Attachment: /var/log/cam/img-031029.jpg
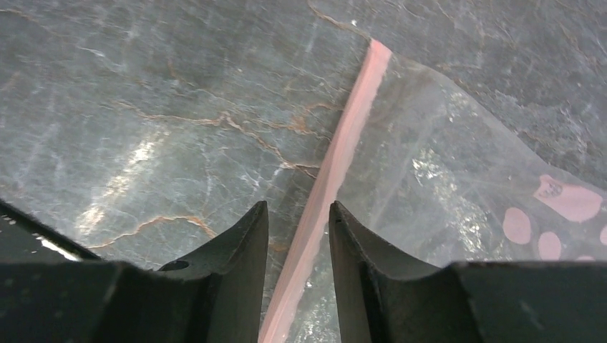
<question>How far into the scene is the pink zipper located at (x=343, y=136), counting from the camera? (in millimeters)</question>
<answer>205 millimeters</answer>
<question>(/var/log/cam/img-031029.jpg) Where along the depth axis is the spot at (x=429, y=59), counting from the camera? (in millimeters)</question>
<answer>214 millimeters</answer>
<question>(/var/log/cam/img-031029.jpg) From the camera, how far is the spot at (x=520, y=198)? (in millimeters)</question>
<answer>236 millimeters</answer>
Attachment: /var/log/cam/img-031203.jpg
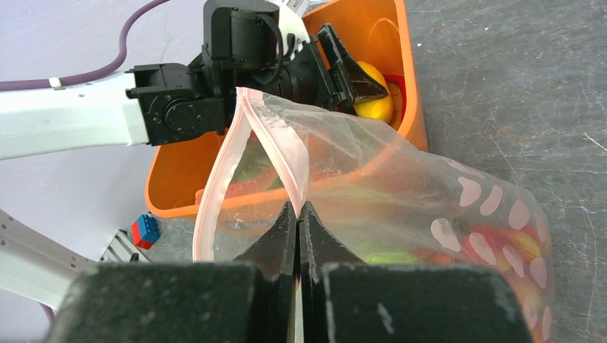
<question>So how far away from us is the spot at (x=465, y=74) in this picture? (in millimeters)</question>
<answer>445 millimeters</answer>
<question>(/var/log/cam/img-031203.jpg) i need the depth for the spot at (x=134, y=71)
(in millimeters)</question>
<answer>292 millimeters</answer>
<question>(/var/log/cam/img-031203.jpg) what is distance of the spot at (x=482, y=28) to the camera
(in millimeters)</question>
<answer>466 millimeters</answer>
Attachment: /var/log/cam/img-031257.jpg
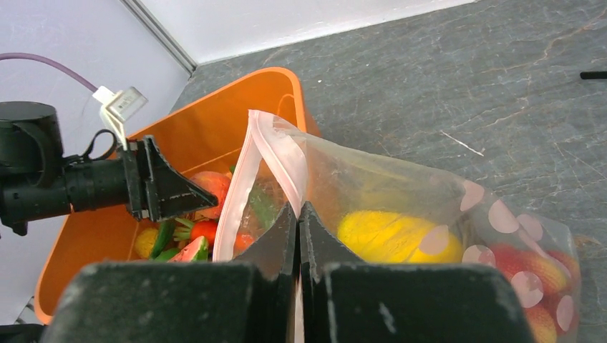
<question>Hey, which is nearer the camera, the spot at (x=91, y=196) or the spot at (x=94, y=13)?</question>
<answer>the spot at (x=91, y=196)</answer>
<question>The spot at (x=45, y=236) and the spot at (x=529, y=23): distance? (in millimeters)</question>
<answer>1017 millimeters</answer>
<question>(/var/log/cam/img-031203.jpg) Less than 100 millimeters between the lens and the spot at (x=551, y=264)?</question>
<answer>no</answer>
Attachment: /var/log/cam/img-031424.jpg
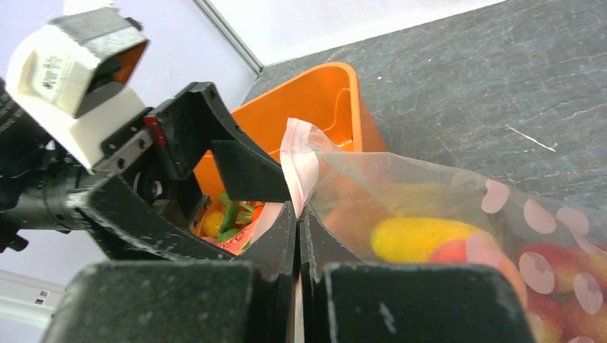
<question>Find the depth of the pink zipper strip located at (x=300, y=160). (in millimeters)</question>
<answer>137 millimeters</answer>
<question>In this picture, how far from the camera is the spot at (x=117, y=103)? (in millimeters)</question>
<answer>167 millimeters</answer>
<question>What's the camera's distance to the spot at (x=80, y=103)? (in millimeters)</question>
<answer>140 millimeters</answer>
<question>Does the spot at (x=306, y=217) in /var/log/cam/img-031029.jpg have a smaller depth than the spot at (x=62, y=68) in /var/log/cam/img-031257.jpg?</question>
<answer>yes</answer>
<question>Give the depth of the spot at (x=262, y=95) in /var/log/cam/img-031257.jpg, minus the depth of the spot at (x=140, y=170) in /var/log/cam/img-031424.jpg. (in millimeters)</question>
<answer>252 millimeters</answer>
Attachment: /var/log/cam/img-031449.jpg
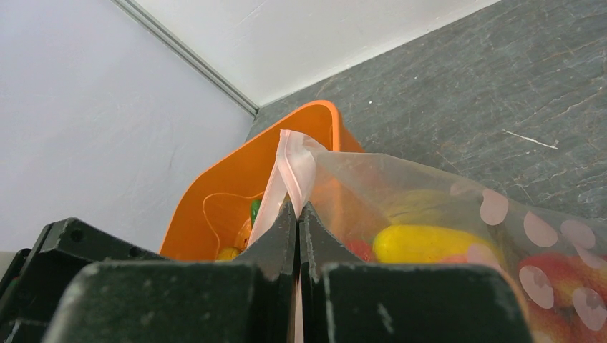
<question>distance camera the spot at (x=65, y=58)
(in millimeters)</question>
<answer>720 millimeters</answer>
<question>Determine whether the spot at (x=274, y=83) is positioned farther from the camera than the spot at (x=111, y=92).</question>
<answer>yes</answer>
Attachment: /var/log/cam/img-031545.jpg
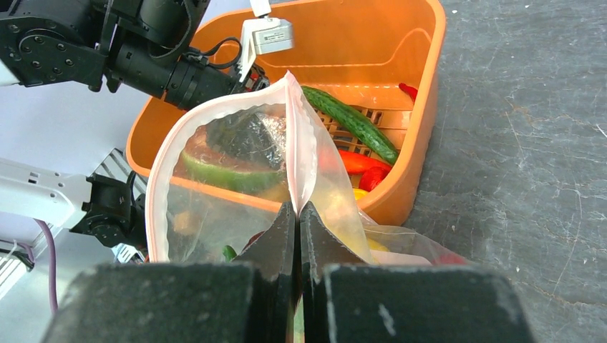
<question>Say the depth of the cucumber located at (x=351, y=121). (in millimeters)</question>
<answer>432 millimeters</answer>
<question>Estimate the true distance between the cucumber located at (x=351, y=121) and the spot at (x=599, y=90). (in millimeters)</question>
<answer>292 millimeters</answer>
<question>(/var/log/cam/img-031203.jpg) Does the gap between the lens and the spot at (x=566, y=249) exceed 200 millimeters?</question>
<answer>yes</answer>
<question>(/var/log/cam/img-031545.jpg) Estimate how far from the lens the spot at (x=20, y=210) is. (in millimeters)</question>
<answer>387 millimeters</answer>
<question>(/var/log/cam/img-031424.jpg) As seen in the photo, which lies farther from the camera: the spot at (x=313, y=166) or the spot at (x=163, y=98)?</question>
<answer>the spot at (x=163, y=98)</answer>
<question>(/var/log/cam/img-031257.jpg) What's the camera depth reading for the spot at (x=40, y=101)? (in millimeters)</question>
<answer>670 millimeters</answer>
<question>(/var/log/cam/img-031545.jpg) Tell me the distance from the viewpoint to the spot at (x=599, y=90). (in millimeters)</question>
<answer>362 millimeters</answer>
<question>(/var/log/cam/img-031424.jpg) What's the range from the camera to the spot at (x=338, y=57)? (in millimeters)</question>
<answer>764 millimeters</answer>
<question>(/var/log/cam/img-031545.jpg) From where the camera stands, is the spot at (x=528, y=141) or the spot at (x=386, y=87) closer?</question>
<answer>the spot at (x=528, y=141)</answer>
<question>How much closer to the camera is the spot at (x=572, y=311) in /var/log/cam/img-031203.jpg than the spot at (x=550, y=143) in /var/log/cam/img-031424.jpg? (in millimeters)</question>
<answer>90 millimeters</answer>
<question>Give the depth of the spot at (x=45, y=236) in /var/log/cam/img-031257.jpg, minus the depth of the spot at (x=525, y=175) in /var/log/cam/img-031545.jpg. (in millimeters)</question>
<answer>332 millimeters</answer>
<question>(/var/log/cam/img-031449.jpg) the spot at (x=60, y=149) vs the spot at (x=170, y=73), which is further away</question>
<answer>the spot at (x=170, y=73)</answer>
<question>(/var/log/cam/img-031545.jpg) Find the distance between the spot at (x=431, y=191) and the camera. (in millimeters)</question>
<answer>390 millimeters</answer>
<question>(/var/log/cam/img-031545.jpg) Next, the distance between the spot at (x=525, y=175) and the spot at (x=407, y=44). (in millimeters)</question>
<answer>208 millimeters</answer>
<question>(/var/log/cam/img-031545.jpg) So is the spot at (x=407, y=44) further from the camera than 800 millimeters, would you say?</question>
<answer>no</answer>
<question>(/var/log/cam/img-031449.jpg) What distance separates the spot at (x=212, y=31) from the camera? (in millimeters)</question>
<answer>833 millimeters</answer>
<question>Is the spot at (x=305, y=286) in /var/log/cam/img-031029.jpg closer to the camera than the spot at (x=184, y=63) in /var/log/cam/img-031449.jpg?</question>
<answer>yes</answer>
